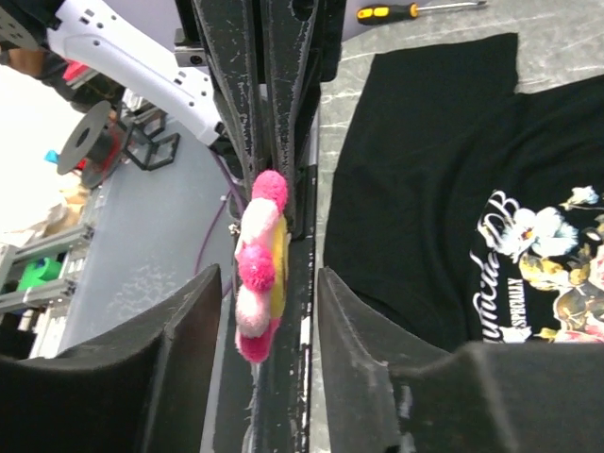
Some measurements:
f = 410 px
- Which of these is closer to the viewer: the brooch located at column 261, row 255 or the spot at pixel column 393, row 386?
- the spot at pixel column 393, row 386
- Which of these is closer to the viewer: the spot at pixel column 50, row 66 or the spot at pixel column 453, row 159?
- the spot at pixel column 453, row 159
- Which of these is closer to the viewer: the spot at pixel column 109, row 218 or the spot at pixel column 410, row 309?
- the spot at pixel column 410, row 309
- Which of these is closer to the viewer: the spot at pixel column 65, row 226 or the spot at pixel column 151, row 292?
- the spot at pixel column 151, row 292
